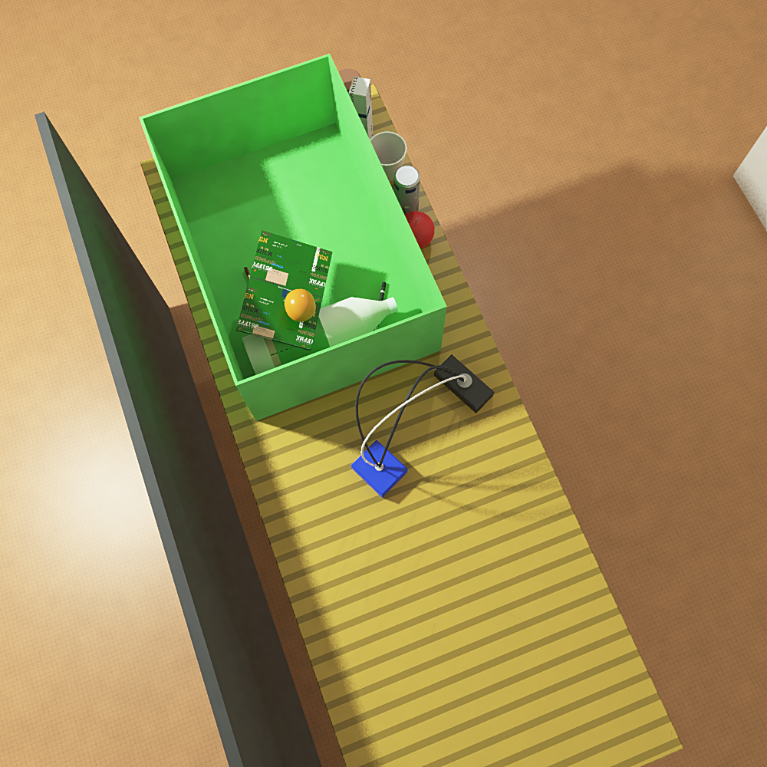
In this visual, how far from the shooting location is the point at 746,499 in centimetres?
231.0

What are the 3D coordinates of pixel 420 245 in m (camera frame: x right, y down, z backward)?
(0.078, -0.287, -1.734)

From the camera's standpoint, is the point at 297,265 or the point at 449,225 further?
the point at 449,225

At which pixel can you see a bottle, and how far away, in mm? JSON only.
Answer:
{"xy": [327, 332], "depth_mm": 1624}

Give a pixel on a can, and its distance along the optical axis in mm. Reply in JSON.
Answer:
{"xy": [407, 188], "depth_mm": 1675}

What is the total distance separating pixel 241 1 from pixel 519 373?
5.398 feet

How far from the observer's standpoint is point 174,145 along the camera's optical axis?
173.7 centimetres

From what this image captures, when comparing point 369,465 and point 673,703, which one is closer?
point 369,465

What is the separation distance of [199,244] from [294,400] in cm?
42.5

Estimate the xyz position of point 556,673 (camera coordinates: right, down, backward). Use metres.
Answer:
(0.311, 0.523, -1.495)

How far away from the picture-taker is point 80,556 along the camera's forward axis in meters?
2.289

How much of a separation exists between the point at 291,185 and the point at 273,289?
0.333 meters

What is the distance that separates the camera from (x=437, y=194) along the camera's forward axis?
2638 millimetres

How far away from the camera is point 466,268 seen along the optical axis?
255.3cm

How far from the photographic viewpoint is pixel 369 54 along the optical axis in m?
2.818

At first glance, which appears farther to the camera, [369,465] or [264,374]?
[369,465]

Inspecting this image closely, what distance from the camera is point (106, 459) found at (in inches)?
93.59

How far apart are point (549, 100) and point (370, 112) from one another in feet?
3.853

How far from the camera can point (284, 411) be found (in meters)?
1.662
